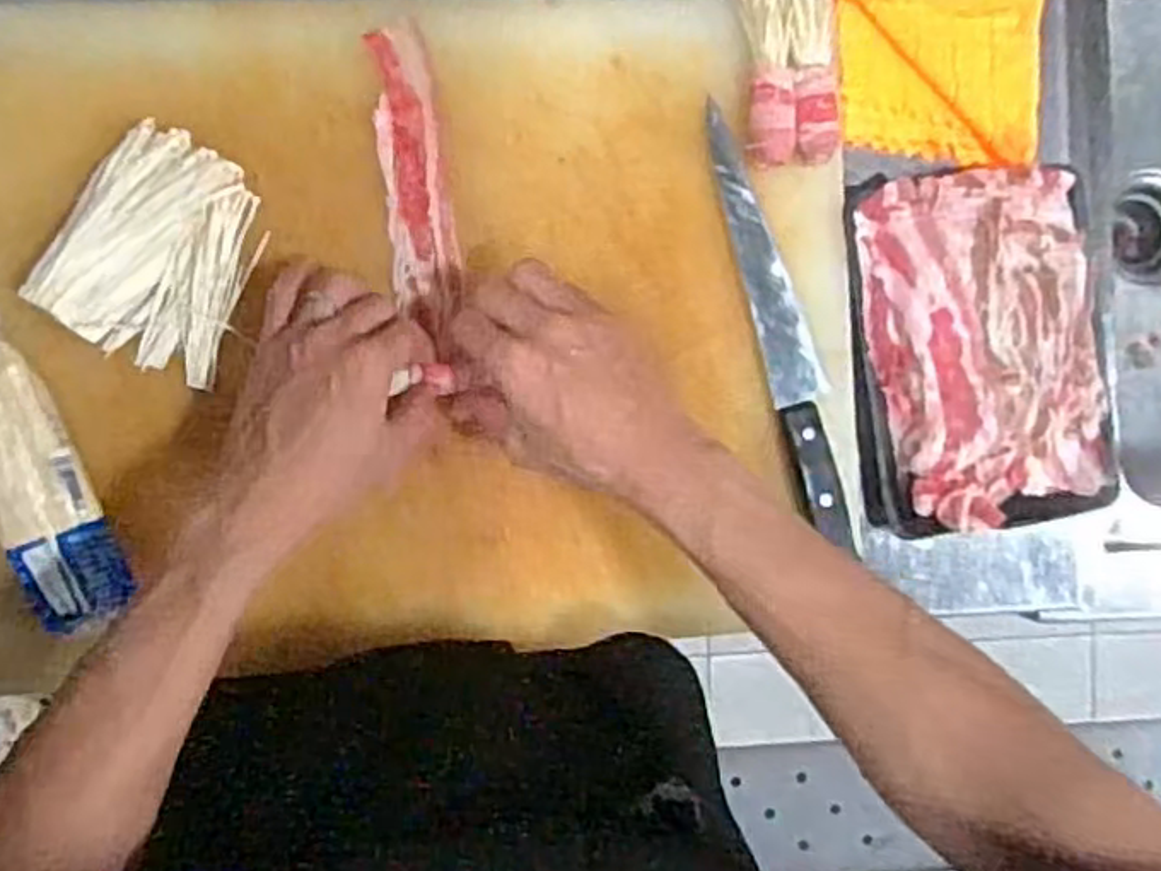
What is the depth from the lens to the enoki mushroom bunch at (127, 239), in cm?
58.3
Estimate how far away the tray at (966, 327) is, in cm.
65.4
